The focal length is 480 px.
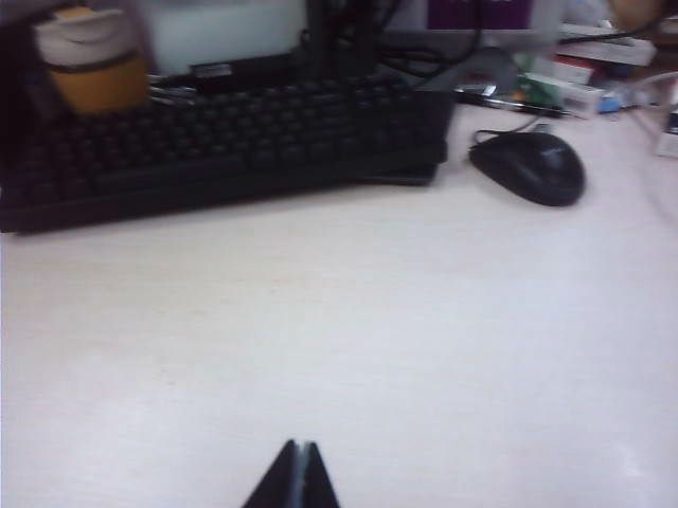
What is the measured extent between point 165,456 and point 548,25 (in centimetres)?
54.8

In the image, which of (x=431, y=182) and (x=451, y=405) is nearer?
(x=451, y=405)

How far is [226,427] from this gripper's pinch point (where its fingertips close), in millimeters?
161

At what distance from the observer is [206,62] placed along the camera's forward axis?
0.56 metres

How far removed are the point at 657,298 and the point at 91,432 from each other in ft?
1.07

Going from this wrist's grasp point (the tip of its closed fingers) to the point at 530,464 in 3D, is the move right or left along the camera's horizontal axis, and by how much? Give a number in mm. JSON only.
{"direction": "right", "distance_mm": 91}

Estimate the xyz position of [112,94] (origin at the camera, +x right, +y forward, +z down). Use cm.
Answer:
(-22.2, 45.6, -15.2)

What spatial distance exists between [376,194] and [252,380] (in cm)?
20.7

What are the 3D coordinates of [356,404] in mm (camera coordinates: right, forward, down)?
(4, 246, 77)

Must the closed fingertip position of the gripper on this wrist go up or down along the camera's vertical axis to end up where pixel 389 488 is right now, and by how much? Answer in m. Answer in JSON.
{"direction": "down", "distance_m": 0.064}

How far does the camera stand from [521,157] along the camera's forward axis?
38.4cm

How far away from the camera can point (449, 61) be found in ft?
1.78

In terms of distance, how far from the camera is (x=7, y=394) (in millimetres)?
263

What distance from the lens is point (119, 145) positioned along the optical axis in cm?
41.2

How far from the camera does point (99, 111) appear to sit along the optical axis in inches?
18.01

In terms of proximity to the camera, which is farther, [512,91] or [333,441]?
[512,91]

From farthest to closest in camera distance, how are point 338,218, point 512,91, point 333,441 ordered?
point 512,91
point 338,218
point 333,441

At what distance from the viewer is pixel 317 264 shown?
34.0 centimetres

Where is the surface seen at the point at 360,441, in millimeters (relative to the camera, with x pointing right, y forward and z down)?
(6, 230, 89)

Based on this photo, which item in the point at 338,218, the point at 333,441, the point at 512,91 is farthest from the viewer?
the point at 512,91

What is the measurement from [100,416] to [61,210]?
19.6 centimetres

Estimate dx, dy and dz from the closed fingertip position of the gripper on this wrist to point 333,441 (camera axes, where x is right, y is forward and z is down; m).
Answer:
(0.002, 0.136, 0.052)

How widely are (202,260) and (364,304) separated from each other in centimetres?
12.8

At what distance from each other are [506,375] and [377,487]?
0.09 m

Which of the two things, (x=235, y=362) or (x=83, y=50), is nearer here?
(x=235, y=362)

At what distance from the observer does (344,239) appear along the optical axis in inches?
14.23

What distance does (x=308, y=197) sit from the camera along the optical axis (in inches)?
16.26
